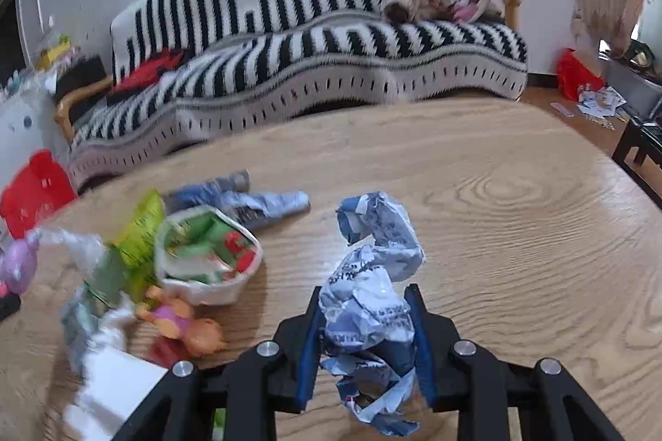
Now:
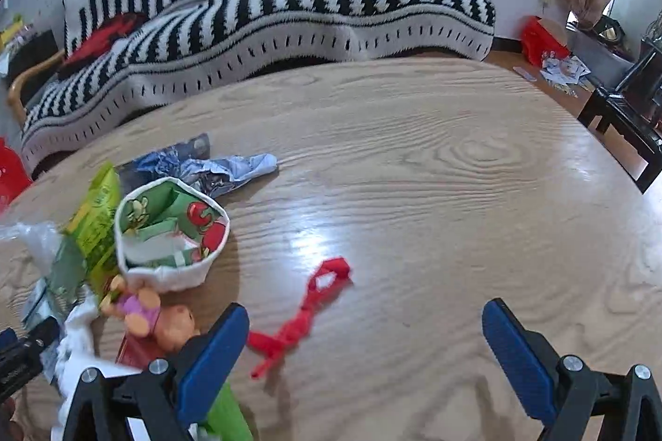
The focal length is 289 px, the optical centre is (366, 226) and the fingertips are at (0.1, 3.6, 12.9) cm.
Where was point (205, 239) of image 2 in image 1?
[237, 264]
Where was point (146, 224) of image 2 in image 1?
[185, 245]
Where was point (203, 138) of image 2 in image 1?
[243, 174]
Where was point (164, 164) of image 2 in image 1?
[205, 195]
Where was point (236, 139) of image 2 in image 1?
[272, 177]
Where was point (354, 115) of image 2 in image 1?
[384, 157]
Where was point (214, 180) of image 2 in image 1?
[250, 213]
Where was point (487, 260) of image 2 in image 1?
[500, 294]
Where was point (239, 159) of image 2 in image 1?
[274, 196]
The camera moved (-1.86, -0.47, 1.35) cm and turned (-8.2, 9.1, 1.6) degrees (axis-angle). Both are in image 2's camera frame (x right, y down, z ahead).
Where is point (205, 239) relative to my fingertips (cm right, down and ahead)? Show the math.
In image 1: (237, 264)
Lens distortion: too large to triangulate
Depth ≈ 16.8 cm
Right of the camera ≈ -10.6 cm
Down from the camera ≈ 0.9 cm
From the fingertips = (right, down, depth) − fingertips = (-10.6, 0.9, 16.8) − (0.1, 3.6, 12.9) = (-10.7, -2.7, 3.9) cm
Is that point where the fingertips would close? no
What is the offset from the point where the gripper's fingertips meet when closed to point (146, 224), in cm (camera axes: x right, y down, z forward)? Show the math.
In image 1: (185, 245)
Lens distortion: too large to triangulate
Depth ≈ 13.8 cm
Right of the camera ≈ -13.4 cm
Down from the camera ≈ -0.1 cm
From the fingertips = (right, down, depth) − fingertips = (-13.4, -0.1, 13.8) − (0.1, 3.6, 12.9) = (-13.5, -3.7, 0.9) cm
Is that point where the fingertips would close? no
